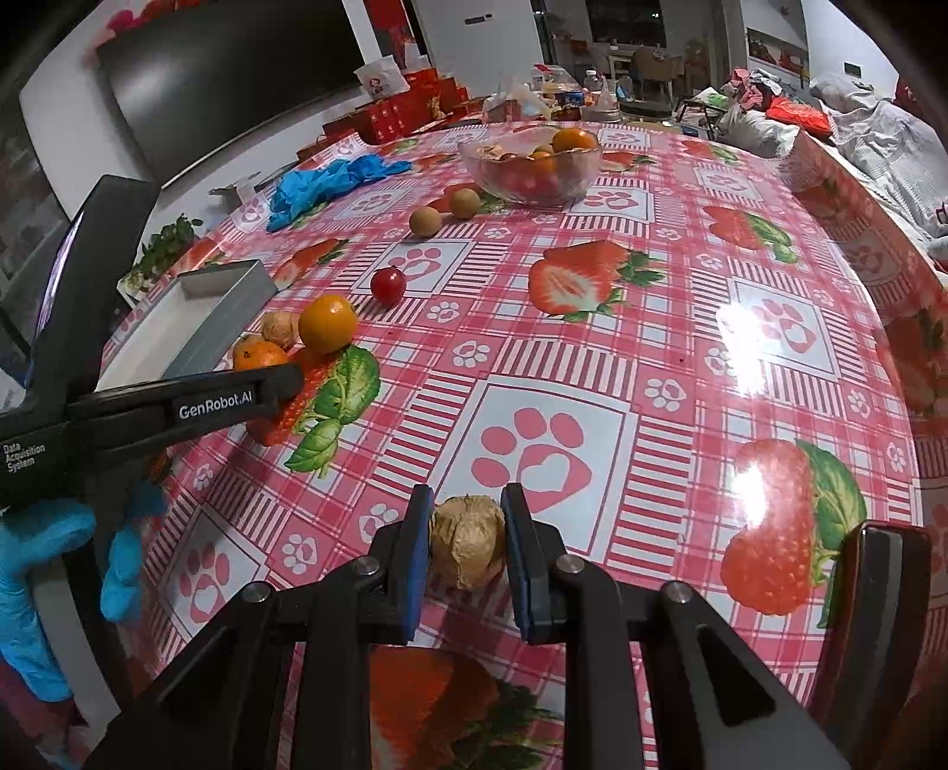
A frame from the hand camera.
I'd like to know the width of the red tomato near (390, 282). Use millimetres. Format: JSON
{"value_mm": 23}

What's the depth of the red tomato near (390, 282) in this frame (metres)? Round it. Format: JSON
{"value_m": 0.21}

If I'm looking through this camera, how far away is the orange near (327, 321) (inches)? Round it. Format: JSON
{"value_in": 8}

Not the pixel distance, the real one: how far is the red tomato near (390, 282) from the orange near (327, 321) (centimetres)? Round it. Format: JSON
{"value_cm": 5}

